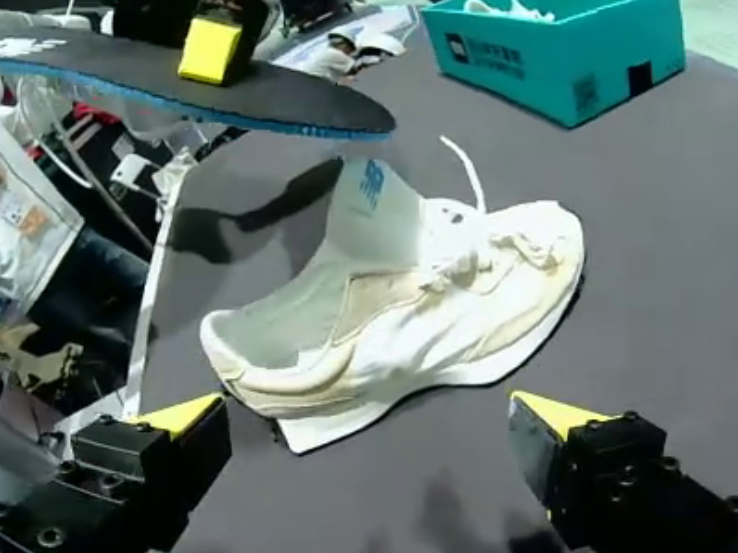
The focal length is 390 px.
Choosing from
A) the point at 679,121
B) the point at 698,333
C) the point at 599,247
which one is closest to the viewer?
the point at 698,333

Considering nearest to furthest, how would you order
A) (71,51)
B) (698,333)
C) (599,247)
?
(71,51)
(698,333)
(599,247)

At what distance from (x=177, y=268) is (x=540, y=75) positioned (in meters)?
0.600

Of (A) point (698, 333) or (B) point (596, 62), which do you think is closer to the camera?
(A) point (698, 333)

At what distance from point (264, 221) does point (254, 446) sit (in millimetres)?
342

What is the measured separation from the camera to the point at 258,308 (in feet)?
0.864

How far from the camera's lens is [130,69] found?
0.135 m

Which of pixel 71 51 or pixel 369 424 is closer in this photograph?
pixel 71 51

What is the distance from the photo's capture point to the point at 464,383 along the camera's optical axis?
0.267 m

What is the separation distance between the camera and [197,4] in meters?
0.198

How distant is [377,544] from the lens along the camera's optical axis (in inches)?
8.51

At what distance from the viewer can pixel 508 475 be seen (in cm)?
21.8

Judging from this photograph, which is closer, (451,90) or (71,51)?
(71,51)

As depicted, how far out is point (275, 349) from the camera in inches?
9.56

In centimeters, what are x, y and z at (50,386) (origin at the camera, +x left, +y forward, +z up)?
(144.4, 130.6, -52.2)

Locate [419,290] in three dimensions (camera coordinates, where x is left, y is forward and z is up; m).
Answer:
(-0.030, 0.233, -0.008)

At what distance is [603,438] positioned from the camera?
2.79 inches

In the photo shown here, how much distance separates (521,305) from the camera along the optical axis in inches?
9.74

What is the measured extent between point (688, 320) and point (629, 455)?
0.792 ft

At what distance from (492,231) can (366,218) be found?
92 mm

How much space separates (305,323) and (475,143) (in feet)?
1.169

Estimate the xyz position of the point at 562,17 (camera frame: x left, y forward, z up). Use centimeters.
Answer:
(-39.6, 59.7, 51.8)
